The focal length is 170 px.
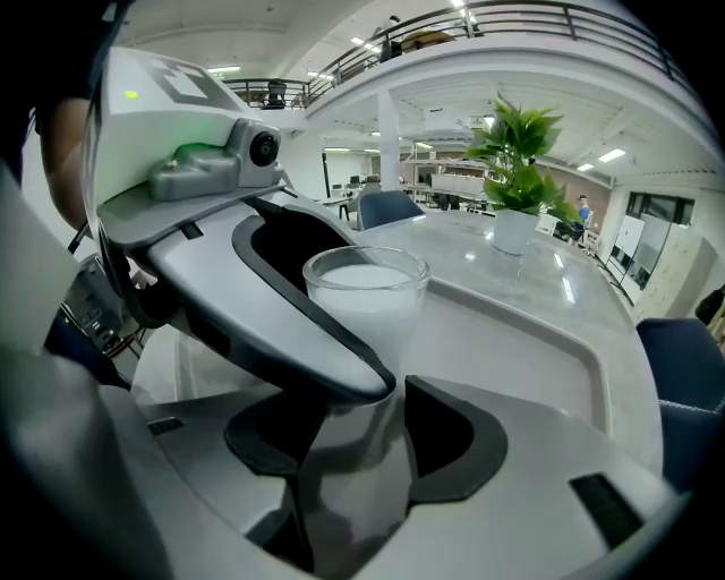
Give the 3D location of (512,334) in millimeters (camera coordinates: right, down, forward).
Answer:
(134, 40, 123)

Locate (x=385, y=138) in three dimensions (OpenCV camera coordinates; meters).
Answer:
(0.354, -2.465, 2.213)

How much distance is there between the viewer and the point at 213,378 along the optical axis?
98mm

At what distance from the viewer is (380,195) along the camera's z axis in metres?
0.651

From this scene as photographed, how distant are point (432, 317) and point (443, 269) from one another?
0.475ft

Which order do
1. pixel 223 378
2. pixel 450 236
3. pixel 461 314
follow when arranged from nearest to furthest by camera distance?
1. pixel 223 378
2. pixel 461 314
3. pixel 450 236

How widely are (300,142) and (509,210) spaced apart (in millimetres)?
5178

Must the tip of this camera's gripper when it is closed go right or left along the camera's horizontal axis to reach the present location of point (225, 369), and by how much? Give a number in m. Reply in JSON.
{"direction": "left", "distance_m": 0.103}

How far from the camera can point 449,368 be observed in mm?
109

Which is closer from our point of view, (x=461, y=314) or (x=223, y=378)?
(x=223, y=378)

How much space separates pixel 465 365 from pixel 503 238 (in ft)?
1.158

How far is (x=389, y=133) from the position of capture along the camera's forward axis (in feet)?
6.964

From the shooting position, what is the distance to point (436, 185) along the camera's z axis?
214.9cm

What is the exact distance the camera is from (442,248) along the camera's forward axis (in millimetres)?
341

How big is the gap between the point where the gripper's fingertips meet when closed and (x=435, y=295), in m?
0.123

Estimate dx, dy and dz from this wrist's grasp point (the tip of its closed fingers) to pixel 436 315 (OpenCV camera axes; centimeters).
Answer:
(7.6, -2.9, 4.8)

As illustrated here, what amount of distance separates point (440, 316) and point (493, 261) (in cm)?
23.9

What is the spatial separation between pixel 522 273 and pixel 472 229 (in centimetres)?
28.5

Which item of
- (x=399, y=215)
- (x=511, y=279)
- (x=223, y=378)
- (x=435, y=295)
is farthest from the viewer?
(x=399, y=215)

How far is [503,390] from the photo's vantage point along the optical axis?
0.288ft

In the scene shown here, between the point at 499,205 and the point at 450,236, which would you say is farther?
the point at 450,236

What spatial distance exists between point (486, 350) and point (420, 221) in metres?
0.535

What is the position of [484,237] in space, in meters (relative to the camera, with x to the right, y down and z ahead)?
(0.336, -0.150, 0.408)

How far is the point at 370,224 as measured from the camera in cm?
60.5

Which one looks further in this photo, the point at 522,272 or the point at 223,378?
the point at 522,272

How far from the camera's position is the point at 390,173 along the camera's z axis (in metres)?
2.521
